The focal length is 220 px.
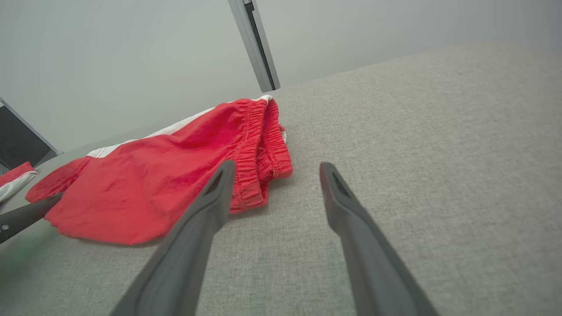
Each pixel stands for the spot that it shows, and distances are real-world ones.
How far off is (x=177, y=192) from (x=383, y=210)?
0.17m

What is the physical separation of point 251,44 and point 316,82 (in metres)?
0.33

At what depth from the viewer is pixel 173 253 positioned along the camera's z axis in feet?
0.20

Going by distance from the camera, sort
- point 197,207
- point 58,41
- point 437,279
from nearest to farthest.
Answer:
point 197,207, point 437,279, point 58,41

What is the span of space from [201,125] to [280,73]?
47.4cm

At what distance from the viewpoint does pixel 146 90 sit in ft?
2.27

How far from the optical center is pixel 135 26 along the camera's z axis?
568mm

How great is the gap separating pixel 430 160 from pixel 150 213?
9.53 inches

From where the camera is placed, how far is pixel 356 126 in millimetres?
220

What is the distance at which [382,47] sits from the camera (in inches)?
22.73

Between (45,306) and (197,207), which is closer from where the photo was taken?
(197,207)

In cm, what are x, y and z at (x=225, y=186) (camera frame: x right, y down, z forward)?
(-2.2, 1.2, 8.9)

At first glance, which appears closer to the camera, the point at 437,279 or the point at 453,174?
the point at 437,279

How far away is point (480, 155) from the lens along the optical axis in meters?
0.16

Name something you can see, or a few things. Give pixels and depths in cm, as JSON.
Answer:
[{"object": "waistband", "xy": [258, 144], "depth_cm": 19.3}]

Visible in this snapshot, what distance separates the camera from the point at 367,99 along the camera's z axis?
254 mm

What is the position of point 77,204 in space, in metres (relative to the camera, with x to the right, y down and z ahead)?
(-0.213, 0.050, 0.219)

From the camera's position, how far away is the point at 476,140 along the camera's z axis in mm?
167
